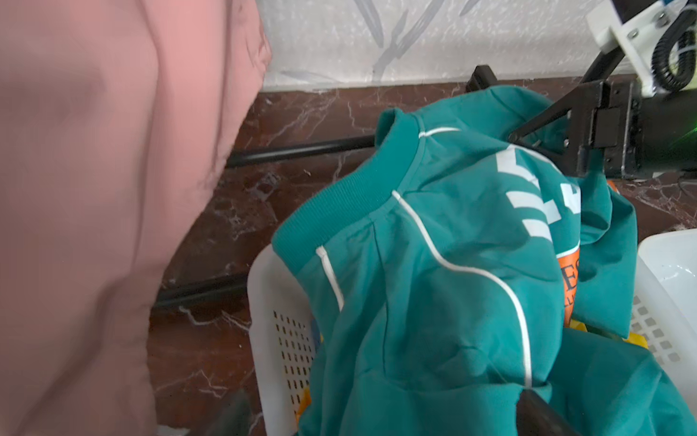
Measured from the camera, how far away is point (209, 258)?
38.8 cm

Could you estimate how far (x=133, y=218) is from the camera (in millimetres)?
205

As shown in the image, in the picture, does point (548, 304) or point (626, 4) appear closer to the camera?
point (548, 304)

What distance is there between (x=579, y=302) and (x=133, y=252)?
331 mm

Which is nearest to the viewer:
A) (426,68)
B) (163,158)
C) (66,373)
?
(66,373)

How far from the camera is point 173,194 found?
25.3 cm

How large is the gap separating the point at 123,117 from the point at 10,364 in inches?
5.89

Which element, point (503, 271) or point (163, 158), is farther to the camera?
point (163, 158)

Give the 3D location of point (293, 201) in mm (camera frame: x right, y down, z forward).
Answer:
(-69, -19, 427)

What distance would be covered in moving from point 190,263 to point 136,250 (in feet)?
0.608

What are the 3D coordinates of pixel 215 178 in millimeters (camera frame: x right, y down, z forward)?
(-111, -31, 289)

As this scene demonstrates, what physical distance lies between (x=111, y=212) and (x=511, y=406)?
220 mm

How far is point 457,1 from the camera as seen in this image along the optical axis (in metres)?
0.488

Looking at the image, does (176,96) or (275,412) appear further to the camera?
(176,96)

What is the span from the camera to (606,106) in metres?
0.224

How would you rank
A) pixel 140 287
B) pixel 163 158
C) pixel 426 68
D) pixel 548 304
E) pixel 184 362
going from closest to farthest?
pixel 548 304, pixel 140 287, pixel 163 158, pixel 184 362, pixel 426 68

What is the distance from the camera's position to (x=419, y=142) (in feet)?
0.790

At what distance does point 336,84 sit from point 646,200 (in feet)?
1.738

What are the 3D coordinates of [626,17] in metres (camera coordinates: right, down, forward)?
(0.222, -0.150, 0.233)

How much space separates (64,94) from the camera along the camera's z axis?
0.187m

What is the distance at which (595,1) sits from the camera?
512 mm

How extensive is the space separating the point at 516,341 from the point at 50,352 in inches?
7.46

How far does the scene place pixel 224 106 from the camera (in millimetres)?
299
